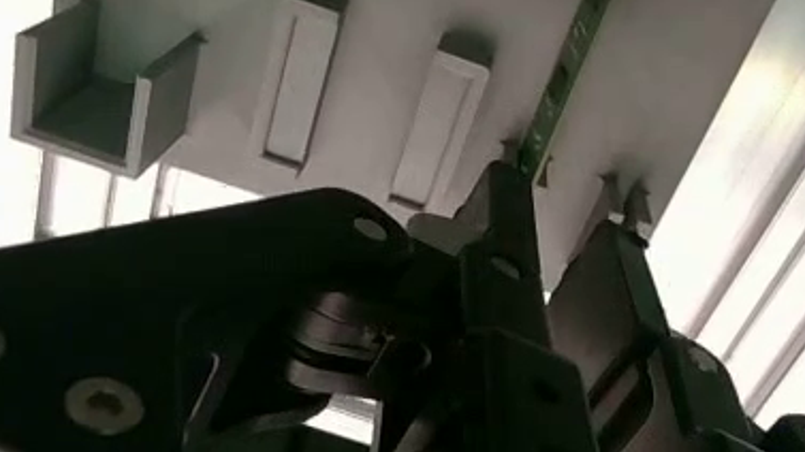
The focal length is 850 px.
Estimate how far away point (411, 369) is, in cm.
11.5
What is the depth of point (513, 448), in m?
0.082
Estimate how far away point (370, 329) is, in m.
0.111
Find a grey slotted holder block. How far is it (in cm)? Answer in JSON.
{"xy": [103, 122], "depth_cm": 25.7}
